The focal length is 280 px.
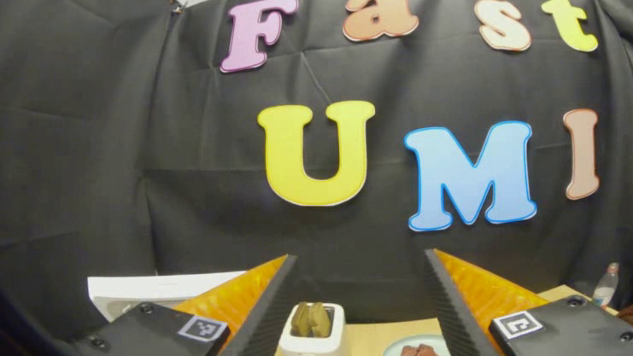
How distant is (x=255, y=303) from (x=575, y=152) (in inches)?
33.23

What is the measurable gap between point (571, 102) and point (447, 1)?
556mm

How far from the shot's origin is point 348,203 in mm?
762

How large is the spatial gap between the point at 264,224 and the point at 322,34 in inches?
28.89

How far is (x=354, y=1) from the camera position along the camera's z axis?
76.6cm

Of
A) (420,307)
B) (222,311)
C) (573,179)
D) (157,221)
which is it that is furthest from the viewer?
(157,221)

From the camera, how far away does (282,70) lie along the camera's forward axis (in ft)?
2.770

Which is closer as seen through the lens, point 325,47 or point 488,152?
point 488,152

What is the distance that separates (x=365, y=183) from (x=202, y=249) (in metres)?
0.627

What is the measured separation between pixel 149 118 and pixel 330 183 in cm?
79.9

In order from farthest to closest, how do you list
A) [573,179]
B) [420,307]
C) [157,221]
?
[157,221] → [420,307] → [573,179]

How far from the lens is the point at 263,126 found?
0.843 m

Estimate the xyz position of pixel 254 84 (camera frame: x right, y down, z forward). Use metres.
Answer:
(-0.222, -0.351, 0.866)

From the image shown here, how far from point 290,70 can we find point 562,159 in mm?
912

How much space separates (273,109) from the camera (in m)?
0.836

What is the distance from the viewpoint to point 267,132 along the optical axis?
837 mm

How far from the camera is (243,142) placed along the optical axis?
2.820 ft

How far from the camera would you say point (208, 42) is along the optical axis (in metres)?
0.931

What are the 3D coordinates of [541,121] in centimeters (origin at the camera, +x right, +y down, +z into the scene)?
(62.1, -15.5, 55.4)

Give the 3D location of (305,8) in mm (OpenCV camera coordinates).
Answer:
(-66, -700, 829)

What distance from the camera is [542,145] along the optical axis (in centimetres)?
55.7

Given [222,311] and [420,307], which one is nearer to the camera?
[222,311]

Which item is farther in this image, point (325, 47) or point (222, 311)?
point (325, 47)
